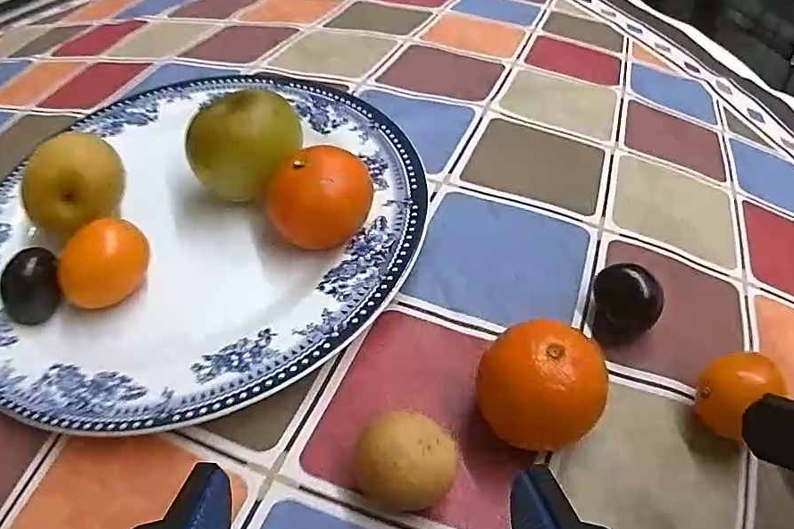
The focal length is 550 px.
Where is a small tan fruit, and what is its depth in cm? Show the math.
Position in the image: (406, 460)
Endpoints: (357, 438), (452, 485)
Size in the image = √((452 − 357)² + (485 − 438)²) = 106 px
True size ≈ 2.9 cm
Depth = focal length × true size ÷ size in the image = 550 × 2.9 ÷ 106 = 15.0 cm
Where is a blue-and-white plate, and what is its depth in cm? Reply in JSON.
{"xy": [198, 342], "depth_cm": 18.3}
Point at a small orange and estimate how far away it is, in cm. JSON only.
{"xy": [735, 392], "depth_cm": 14.9}
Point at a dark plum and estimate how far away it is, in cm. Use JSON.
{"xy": [626, 302], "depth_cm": 17.9}
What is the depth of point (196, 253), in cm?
21.3
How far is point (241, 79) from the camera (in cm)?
28.0
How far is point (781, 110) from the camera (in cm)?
32.4
